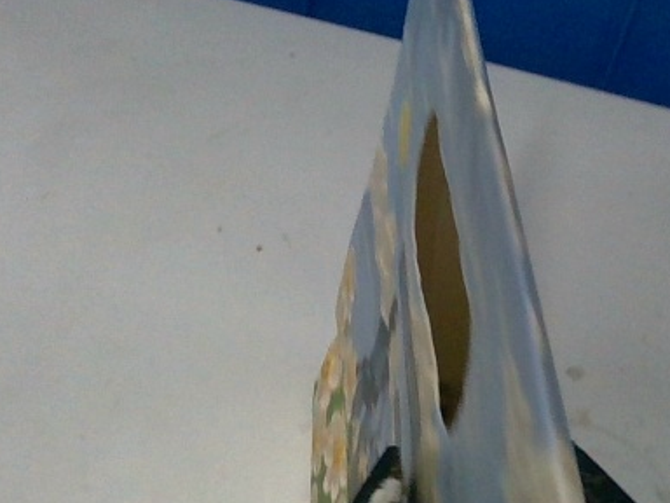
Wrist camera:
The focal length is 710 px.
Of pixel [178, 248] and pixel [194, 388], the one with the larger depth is pixel [178, 248].
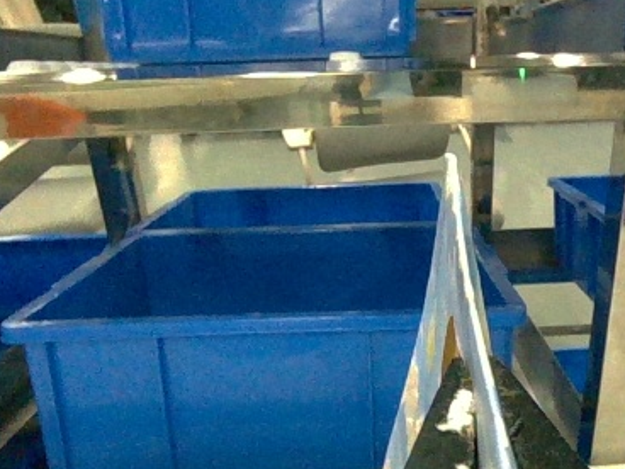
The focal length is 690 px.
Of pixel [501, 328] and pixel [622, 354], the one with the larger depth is pixel [501, 328].
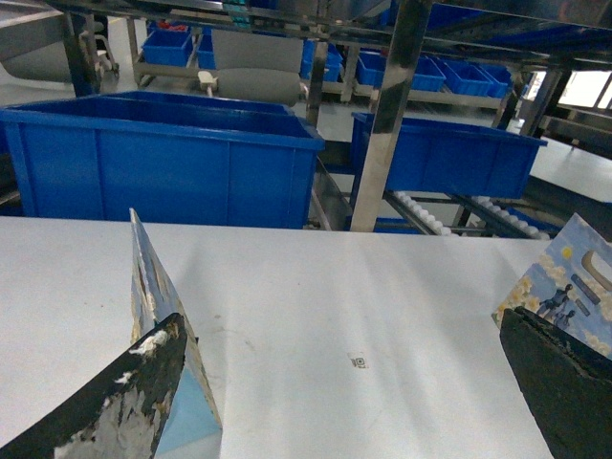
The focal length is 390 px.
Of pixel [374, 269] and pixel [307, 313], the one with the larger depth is pixel [374, 269].
